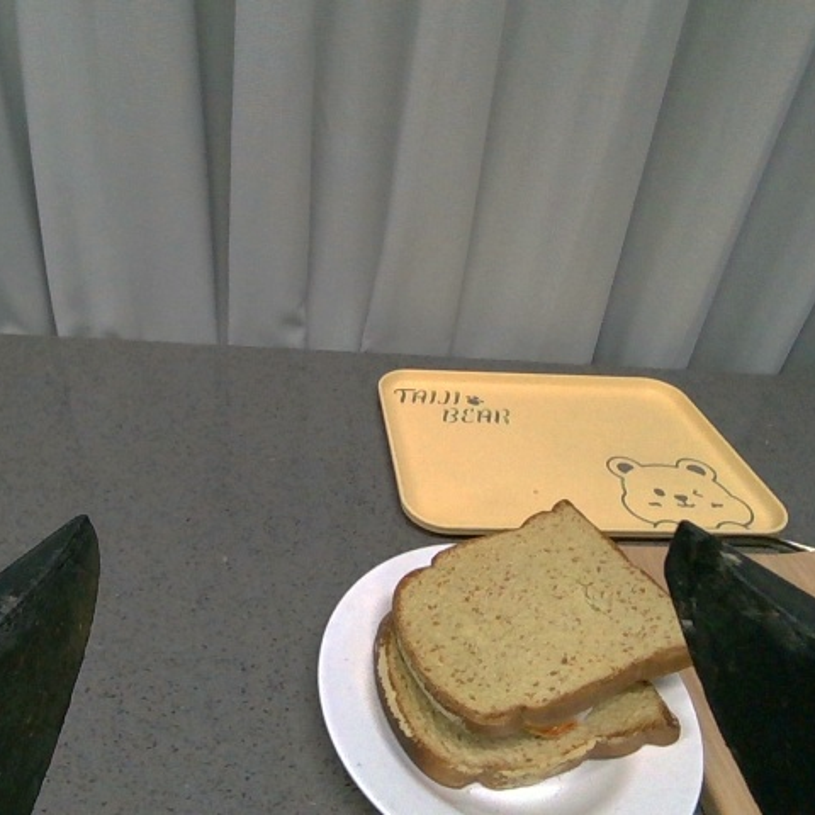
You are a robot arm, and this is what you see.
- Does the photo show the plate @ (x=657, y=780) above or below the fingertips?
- The plate @ (x=657, y=780) appears below the fingertips in the photo.
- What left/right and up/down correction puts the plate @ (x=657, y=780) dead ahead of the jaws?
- Correction is 15.8 centimeters to the right and 25.2 centimeters down.
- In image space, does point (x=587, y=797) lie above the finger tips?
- No.
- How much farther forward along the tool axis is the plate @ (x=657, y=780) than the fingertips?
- The plate @ (x=657, y=780): 11.7 centimeters.
